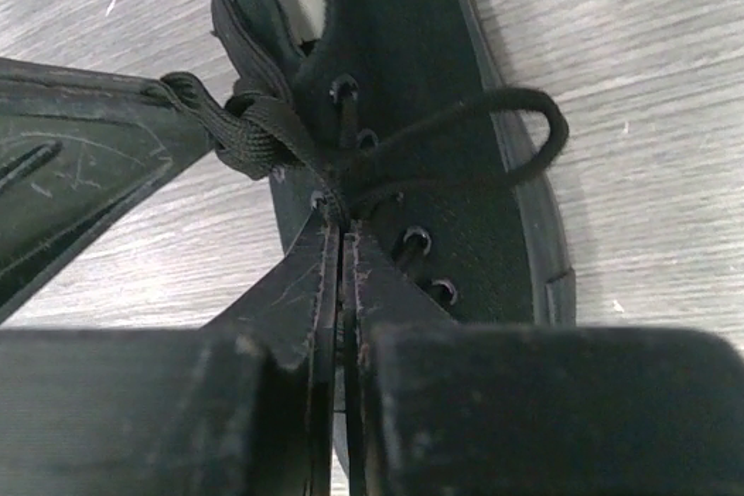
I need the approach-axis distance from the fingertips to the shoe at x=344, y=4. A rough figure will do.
Still 5 centimeters.
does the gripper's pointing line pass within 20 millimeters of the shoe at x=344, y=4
no
